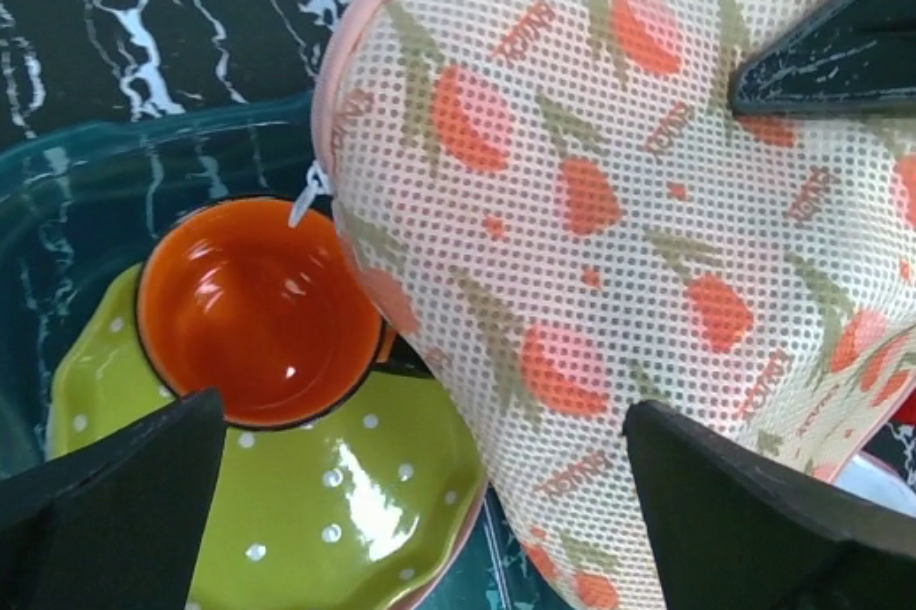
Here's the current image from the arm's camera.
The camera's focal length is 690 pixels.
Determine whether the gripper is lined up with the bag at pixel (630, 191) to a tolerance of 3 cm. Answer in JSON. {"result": false}
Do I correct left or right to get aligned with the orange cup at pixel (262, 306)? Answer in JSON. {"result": "left"}
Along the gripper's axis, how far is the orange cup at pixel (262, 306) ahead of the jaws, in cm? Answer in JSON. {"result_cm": 13.2}
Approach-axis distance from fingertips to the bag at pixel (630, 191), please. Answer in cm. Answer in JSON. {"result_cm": 7.2}
